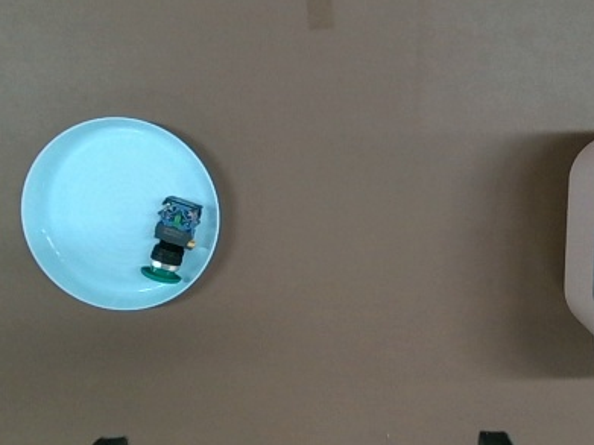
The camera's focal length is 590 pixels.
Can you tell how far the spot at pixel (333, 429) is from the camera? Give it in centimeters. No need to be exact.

62 centimeters

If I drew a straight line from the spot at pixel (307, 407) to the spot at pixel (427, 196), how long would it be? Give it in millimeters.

252 millimeters

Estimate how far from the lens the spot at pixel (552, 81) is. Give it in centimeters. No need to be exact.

55 centimeters

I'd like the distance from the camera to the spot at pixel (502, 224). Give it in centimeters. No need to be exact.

58 centimeters

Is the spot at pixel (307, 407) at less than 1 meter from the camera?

Yep

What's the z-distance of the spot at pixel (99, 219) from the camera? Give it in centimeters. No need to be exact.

59 centimeters

